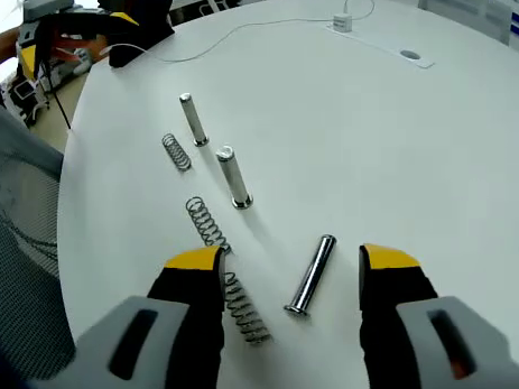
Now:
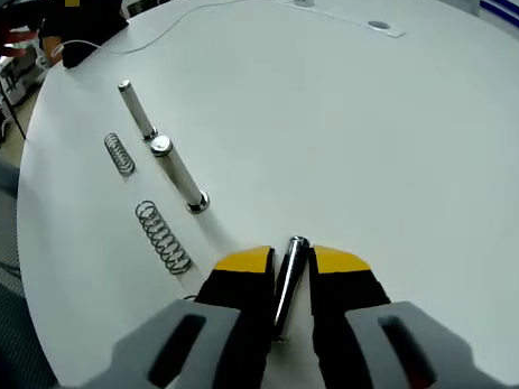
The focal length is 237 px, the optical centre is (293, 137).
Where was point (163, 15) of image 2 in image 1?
[208, 28]
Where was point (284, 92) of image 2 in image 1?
[321, 115]
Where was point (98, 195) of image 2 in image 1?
[148, 187]
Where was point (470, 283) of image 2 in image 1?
[463, 291]
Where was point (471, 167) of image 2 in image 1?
[478, 192]
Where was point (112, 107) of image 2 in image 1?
[159, 108]
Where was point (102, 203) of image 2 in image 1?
[152, 194]
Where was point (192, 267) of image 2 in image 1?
[230, 253]
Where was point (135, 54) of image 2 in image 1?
[183, 63]
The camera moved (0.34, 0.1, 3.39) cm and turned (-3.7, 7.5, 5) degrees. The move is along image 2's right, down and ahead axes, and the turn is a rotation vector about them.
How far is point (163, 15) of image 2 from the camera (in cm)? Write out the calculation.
In image 1: (208, 28)
Lens distortion: too large to triangulate
Depth by eye ≈ 50.2 cm
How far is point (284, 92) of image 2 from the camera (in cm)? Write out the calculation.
In image 1: (321, 115)
Lens distortion: small
Without the rotation = (321, 115) rotated by (3.7, -7.5, -5) degrees = (287, 99)
Parallax in y = 99 - 92 = 7 px, too small to triangulate
Depth by eye ≈ 22.3 cm
